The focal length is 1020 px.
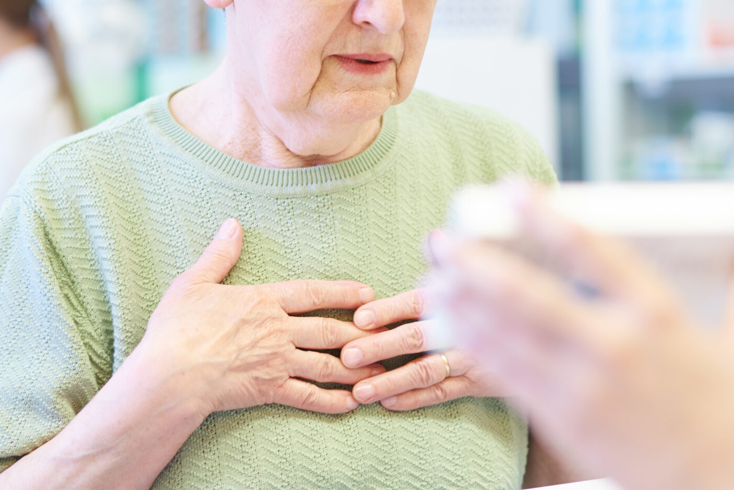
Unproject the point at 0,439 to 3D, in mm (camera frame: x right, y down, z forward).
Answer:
(-405, 215, 1114)

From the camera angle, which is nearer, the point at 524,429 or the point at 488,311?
the point at 488,311

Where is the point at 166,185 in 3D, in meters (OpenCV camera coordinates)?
(-0.25, -0.07, 1.26)

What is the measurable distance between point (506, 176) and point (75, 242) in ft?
1.97

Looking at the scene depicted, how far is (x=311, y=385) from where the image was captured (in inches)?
46.8

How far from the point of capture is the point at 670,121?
5.22 metres

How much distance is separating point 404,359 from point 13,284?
1.58 feet

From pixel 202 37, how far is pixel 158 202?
2867 mm

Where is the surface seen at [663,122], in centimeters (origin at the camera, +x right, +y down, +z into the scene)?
(148, -62, 522)

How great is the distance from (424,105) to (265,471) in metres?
0.59

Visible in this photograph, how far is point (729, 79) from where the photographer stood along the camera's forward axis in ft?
15.3

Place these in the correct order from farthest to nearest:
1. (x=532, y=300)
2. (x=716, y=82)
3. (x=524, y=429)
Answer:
1. (x=716, y=82)
2. (x=524, y=429)
3. (x=532, y=300)

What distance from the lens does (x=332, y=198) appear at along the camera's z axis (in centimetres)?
130

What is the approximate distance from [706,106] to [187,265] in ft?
14.2

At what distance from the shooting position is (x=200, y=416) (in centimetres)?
113

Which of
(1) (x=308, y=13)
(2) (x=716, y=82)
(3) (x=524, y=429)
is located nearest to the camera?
(1) (x=308, y=13)

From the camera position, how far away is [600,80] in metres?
5.04

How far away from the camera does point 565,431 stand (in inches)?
24.4

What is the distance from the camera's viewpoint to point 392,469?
1211 mm

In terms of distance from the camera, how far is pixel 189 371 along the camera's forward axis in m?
1.11

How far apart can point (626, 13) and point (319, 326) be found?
415 cm

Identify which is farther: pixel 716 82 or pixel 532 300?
pixel 716 82

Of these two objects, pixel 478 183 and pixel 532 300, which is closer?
pixel 532 300
